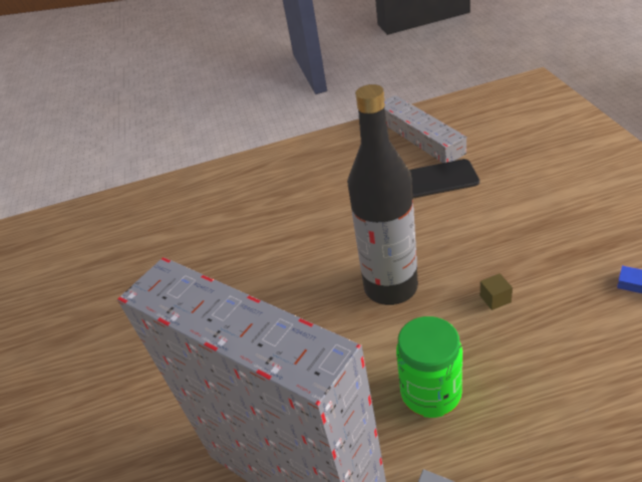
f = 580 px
**From where the camera sits, does the jar at pixel (429, 367) lie nearer than the phone at pixel (443, 178)?**
Yes.

**What's the depth of the cube at pixel (496, 291) in this frame? Answer in millimetres.**
The cube at pixel (496, 291) lies at roughly 737 millimetres from the camera.

**What's the distance to the box at pixel (258, 380) from the camera position? Answer in millimetres.**
The distance between the lens and the box at pixel (258, 380) is 409 millimetres.

